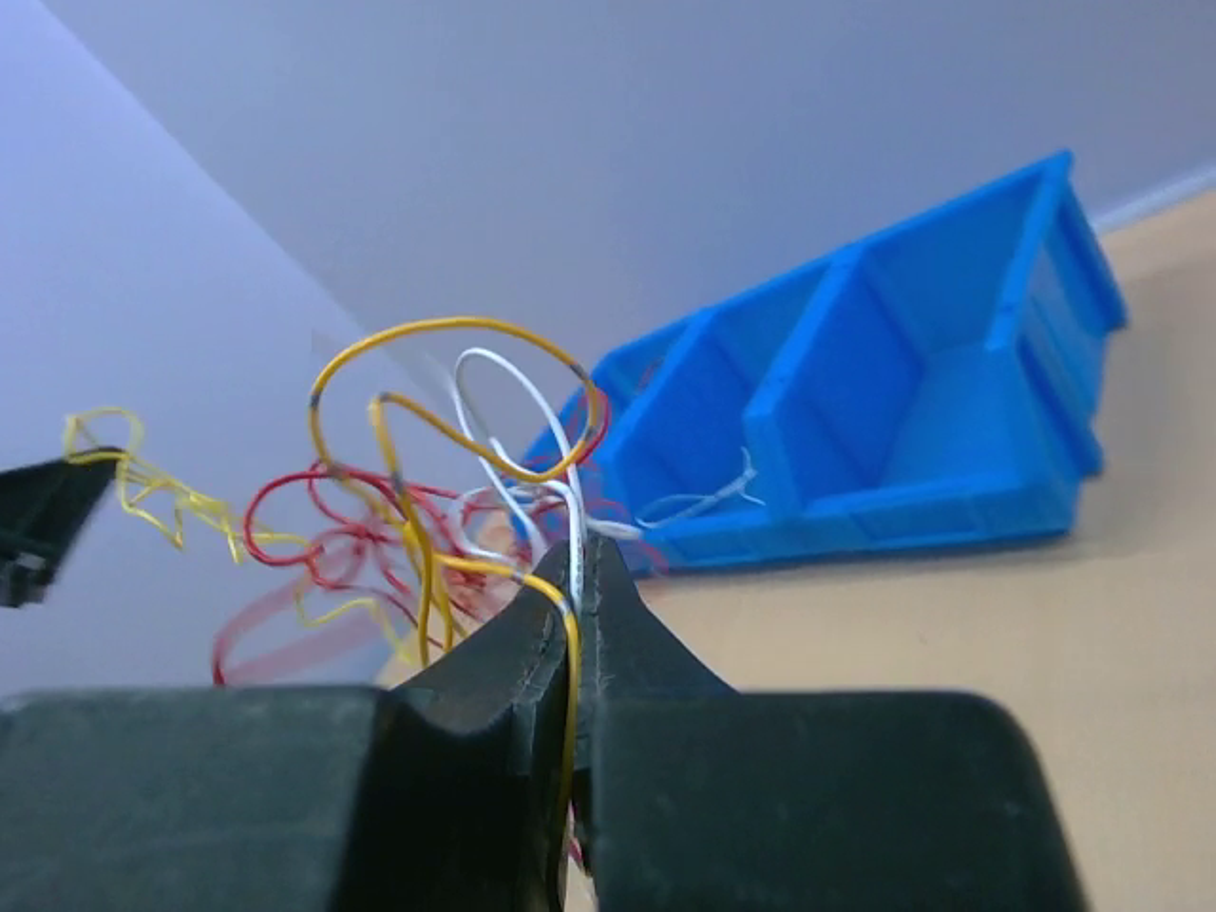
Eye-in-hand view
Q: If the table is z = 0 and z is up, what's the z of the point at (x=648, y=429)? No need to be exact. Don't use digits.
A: ten centimetres
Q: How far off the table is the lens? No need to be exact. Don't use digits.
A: thirty centimetres
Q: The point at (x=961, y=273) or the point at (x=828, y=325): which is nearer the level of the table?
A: the point at (x=961, y=273)
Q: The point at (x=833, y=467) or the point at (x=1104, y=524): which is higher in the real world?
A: the point at (x=833, y=467)
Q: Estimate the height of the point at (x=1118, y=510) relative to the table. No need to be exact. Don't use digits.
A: zero centimetres
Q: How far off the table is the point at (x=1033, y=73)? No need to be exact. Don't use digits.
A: thirteen centimetres
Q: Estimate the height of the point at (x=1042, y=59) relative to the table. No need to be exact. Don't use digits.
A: thirteen centimetres
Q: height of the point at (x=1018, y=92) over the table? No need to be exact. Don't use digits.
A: twelve centimetres
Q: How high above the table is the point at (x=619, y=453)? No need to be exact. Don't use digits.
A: ten centimetres
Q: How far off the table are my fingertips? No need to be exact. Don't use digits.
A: twenty-four centimetres
